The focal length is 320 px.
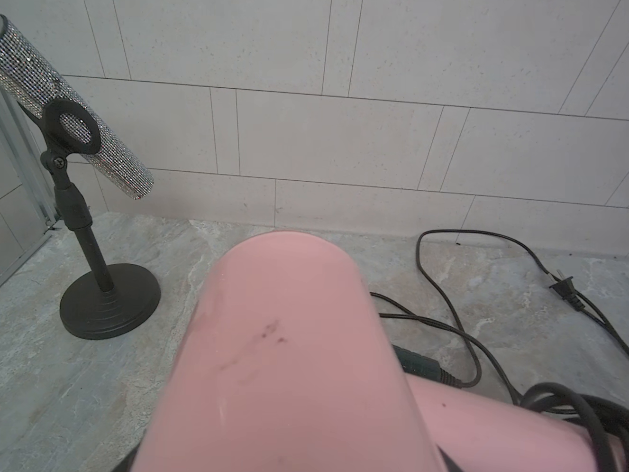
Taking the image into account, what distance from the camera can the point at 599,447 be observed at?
6.03 inches

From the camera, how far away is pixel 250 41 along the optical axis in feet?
1.404

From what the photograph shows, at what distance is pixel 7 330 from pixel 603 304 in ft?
2.473

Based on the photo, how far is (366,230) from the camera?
553 millimetres

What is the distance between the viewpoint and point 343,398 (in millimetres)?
74

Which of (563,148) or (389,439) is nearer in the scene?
(389,439)

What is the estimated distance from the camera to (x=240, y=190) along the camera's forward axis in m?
0.534

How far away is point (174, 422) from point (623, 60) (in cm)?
62.0

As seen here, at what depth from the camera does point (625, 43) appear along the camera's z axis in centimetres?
44.3

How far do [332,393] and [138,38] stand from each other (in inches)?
19.71

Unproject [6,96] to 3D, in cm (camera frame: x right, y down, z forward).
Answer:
(-43.5, -18.4, 44.1)

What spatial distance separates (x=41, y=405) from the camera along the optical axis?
27.1 cm

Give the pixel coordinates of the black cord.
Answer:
(620, 442)

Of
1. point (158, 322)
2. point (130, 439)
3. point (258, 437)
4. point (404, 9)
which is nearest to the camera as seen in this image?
point (258, 437)

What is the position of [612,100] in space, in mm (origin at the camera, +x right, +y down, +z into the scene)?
(400, -168, 477)

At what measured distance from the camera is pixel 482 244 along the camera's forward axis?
541mm

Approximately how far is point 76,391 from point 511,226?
26.07 inches

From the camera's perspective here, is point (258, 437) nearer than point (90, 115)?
Yes
